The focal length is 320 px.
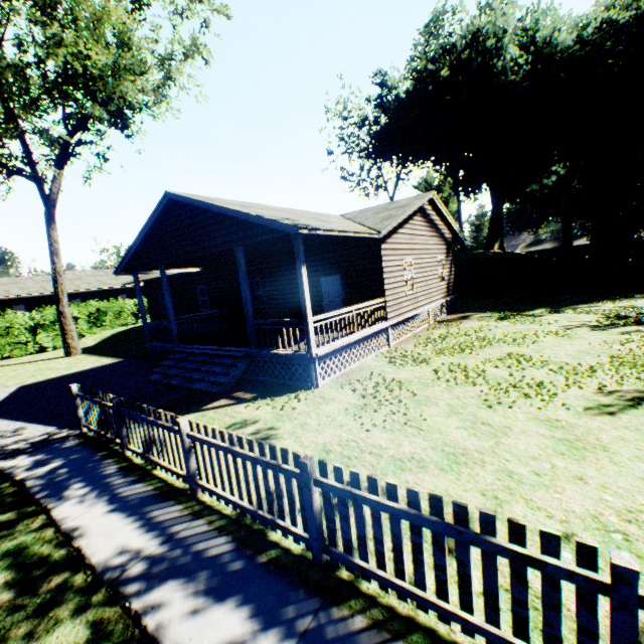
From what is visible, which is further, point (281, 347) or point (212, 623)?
point (281, 347)

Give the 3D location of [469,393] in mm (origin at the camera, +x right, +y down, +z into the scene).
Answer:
(3562, 1739, 7781)

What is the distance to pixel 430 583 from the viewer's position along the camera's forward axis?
328 centimetres

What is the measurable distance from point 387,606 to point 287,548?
1311mm

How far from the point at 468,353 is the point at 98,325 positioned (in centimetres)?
2943

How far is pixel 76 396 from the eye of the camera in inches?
314

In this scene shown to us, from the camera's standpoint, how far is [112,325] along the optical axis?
1108 inches

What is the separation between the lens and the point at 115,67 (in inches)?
772

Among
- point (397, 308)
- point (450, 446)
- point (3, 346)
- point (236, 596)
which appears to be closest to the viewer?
point (236, 596)

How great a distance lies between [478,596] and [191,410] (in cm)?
776

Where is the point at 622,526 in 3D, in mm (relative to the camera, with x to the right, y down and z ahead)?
(3414, 2328, 3660)

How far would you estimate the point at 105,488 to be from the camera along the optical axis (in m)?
5.47

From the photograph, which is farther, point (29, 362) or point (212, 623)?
point (29, 362)

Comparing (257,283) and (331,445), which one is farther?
(257,283)

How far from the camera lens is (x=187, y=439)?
16.3 feet

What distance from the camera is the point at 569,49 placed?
25672 mm

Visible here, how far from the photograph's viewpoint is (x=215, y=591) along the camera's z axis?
337cm

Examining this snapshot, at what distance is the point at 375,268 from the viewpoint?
13.0m

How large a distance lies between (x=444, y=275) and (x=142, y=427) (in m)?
17.7

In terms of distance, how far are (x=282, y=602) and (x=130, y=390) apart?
34.6 feet

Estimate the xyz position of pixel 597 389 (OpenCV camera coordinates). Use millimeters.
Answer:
(6133, 1514, 7176)

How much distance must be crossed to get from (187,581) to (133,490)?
2436 mm

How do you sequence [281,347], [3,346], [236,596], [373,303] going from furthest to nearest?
[3,346], [373,303], [281,347], [236,596]
